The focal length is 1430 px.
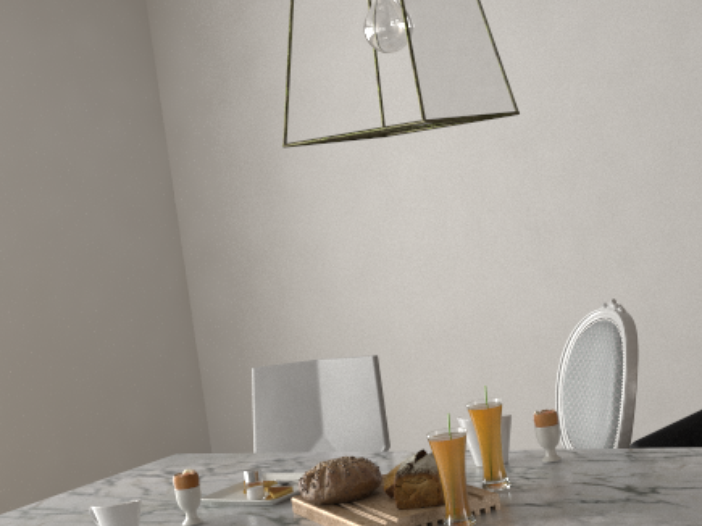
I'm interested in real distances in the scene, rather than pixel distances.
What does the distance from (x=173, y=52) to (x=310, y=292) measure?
1.30m

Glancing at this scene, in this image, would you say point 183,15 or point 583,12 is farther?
point 183,15

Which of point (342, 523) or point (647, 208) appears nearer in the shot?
point (342, 523)

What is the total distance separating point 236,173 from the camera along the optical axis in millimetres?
6381

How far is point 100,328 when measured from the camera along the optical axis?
622cm

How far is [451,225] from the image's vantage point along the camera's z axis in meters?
5.73

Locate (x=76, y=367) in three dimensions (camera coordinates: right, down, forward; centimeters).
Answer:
(-114, 43, 610)

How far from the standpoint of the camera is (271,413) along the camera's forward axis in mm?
3843

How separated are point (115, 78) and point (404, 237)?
155 centimetres

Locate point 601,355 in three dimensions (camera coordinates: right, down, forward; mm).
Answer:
(575, 213, 3285)

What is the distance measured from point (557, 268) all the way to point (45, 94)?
229cm

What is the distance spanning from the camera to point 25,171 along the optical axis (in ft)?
19.5

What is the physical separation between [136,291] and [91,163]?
0.60 meters

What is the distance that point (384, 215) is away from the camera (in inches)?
233

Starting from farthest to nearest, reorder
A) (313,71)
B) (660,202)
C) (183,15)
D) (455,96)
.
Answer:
(183,15), (313,71), (660,202), (455,96)

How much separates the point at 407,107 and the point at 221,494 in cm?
302

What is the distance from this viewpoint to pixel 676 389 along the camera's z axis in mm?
5224

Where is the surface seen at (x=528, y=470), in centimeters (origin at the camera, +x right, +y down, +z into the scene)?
(35, 40, 282)

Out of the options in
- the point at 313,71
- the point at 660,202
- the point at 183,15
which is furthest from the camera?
the point at 183,15

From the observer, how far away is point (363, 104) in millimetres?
5908

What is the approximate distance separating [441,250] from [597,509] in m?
3.37

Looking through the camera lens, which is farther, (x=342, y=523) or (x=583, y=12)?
(x=583, y=12)

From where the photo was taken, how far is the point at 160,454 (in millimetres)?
6439
